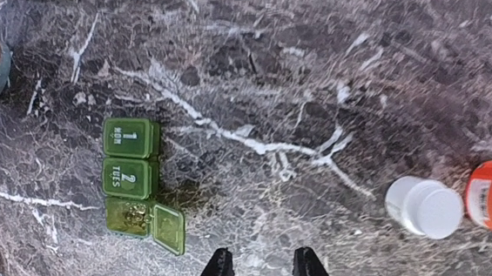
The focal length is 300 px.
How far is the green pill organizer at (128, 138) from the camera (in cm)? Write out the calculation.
True span ≈ 2.8 cm
Edges: (131, 118), (131, 158)
Span in the image = 158 − 118 = 40 px
Distance from the camera = focal length × true span / span in the image = 300 × 2.8 / 40 = 21.0 cm
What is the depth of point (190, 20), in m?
0.231
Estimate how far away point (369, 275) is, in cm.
18.5
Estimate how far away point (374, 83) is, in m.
0.206
